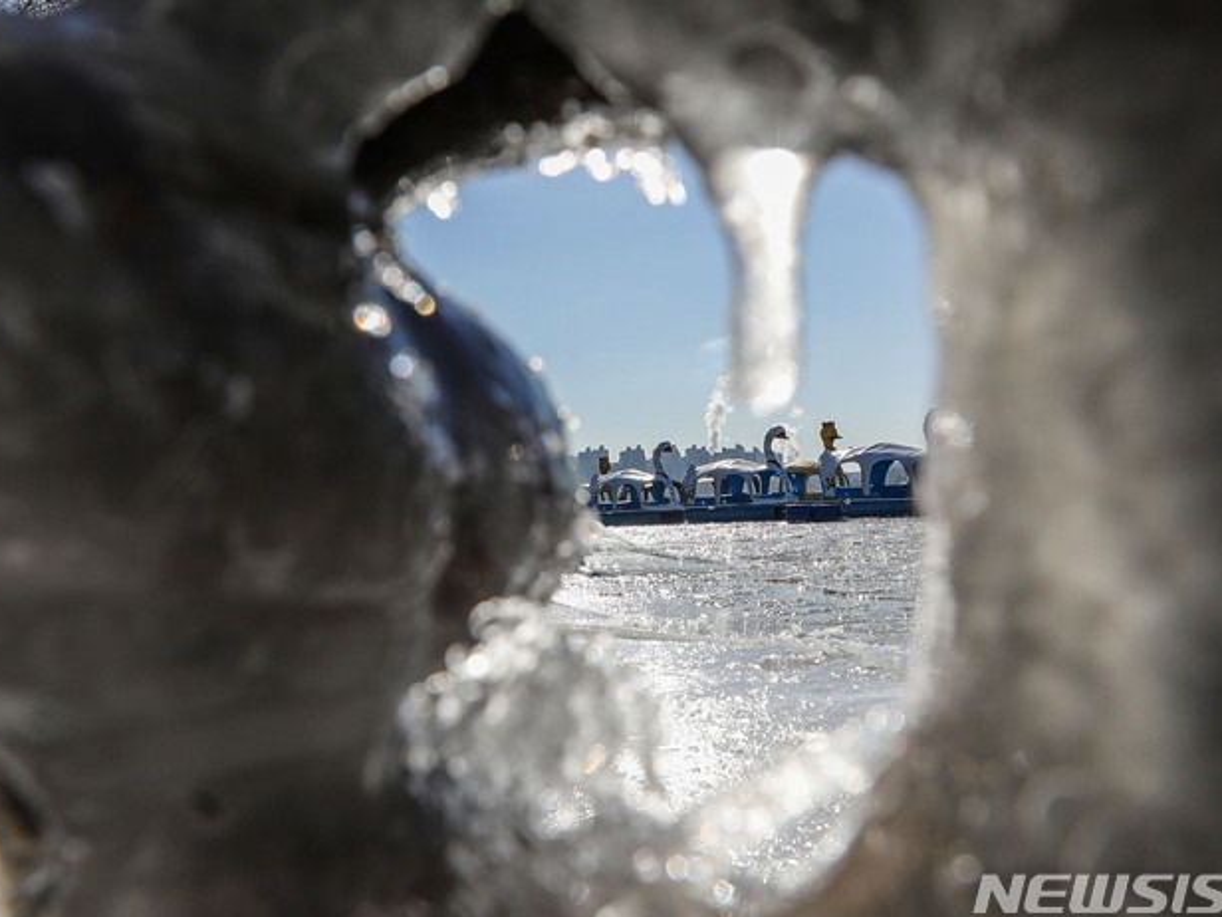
direct distance the surface at (229, 671)–the ice near (764, 266) ... 15.1 cm
depth of the ice near (764, 266) ... 24.0 cm
camera-nearest of the surface at (544, 64) and the surface at (395, 76) ... the surface at (395, 76)
